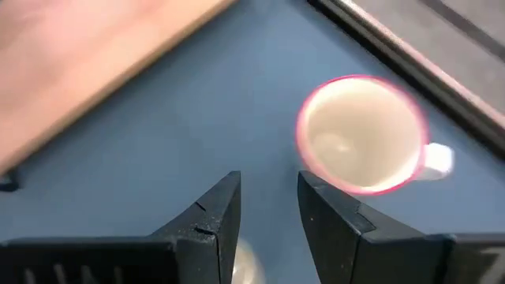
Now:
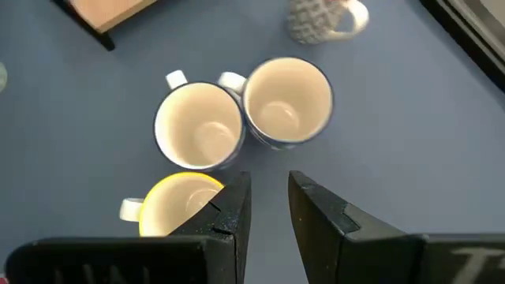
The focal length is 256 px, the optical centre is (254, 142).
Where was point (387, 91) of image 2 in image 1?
hidden
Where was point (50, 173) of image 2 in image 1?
out of view
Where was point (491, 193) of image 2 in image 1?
out of view
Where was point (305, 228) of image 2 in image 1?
on the gripper
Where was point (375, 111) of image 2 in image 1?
hidden
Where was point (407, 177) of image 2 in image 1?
out of view
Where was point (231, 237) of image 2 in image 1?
on the gripper
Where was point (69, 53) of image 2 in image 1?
out of view
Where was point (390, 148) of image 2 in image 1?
out of view
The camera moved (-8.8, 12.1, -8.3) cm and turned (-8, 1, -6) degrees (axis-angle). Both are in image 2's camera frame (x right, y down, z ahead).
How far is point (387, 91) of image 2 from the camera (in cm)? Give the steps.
In image 1: hidden, so can't triangulate
Estimated depth ≈ 36.2 cm
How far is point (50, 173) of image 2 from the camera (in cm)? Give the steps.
In image 1: out of view, so can't triangulate
Estimated depth ≈ 35.4 cm
